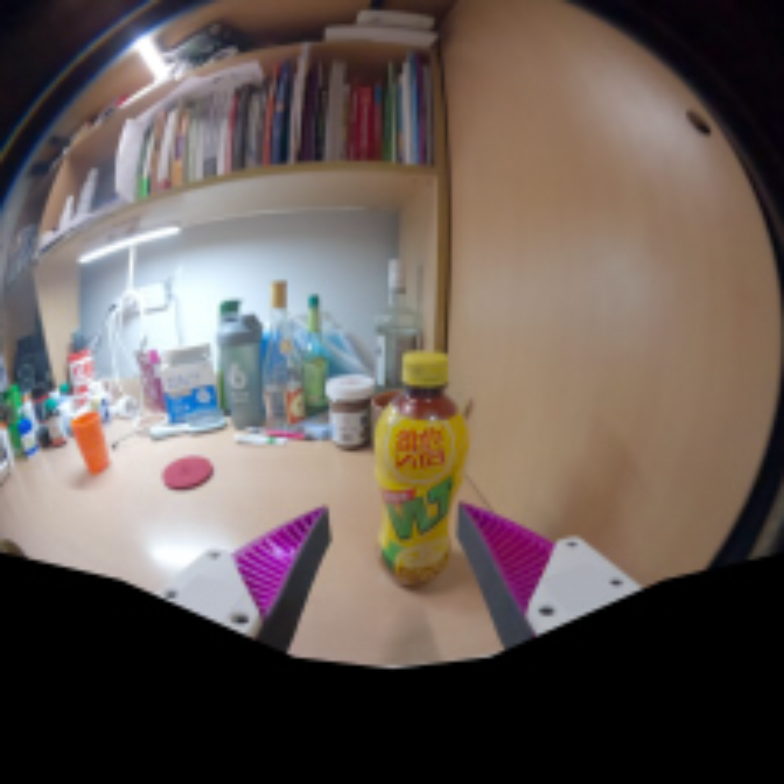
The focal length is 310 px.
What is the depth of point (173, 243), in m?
0.619
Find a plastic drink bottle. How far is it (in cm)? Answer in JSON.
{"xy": [421, 470], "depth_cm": 19.8}
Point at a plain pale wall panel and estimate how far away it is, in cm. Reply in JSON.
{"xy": [596, 246], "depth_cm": 17.7}
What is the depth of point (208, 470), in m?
0.389
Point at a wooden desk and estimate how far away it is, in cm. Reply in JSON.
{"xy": [211, 526], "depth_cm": 28.8}
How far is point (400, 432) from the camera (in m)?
0.198
